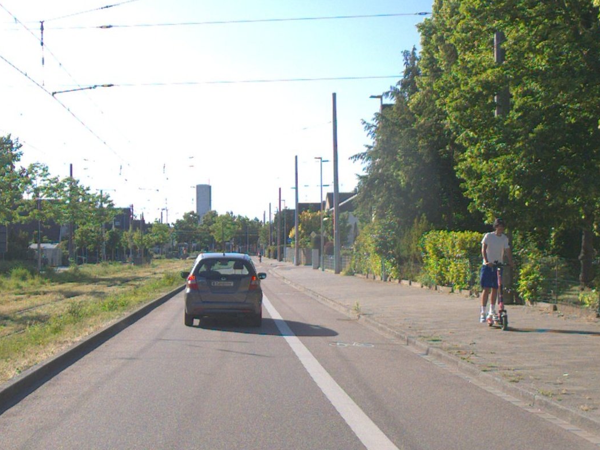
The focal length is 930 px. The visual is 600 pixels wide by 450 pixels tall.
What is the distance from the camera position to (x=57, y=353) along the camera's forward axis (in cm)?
1224

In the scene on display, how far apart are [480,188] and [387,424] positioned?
43.2ft

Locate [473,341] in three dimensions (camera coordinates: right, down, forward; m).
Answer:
(2.72, 1.75, 14.81)

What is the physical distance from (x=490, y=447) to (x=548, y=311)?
43.5 ft

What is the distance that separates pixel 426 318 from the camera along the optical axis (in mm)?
19362

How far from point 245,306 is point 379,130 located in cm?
2479

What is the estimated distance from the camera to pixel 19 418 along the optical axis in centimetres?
823

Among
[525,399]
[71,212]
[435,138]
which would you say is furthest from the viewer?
[71,212]

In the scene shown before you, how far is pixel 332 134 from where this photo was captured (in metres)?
65.1

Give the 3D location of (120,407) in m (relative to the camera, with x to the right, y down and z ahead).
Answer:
(-1.74, 1.69, 8.91)

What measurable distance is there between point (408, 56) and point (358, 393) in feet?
124

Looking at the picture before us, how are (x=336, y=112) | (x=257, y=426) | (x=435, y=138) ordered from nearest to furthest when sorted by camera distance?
(x=257, y=426) → (x=435, y=138) → (x=336, y=112)

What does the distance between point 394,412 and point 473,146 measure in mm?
13377

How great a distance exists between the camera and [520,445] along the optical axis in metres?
7.49

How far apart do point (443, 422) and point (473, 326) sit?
9.16 metres

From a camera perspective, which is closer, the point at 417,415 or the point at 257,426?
the point at 257,426

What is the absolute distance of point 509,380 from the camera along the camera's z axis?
10.6 metres

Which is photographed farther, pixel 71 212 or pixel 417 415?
pixel 71 212

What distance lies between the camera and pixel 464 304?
2335 cm

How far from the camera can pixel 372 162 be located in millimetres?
44864

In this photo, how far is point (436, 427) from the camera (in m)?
8.24

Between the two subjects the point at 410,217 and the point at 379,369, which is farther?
the point at 410,217

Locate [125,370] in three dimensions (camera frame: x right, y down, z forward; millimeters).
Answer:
(-2221, 1769, 11664)
